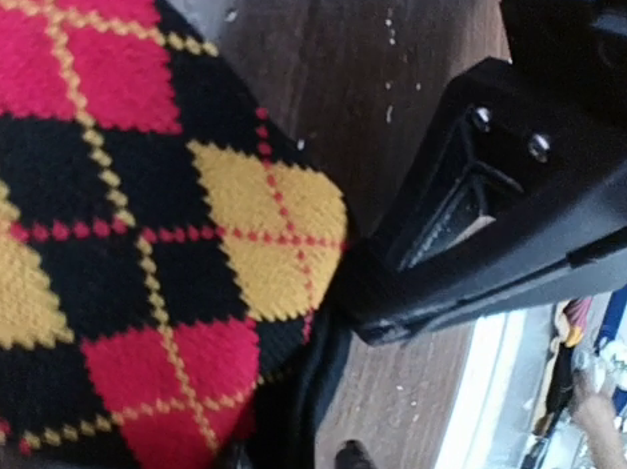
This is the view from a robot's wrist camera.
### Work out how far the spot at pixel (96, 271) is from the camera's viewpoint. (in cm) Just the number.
6.3

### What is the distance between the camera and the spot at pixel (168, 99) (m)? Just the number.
0.069

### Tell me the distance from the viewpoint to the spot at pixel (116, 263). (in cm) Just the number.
6.6

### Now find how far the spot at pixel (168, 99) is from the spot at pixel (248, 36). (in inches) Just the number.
1.1

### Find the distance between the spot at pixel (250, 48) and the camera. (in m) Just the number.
0.088

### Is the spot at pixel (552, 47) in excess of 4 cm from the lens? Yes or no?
yes

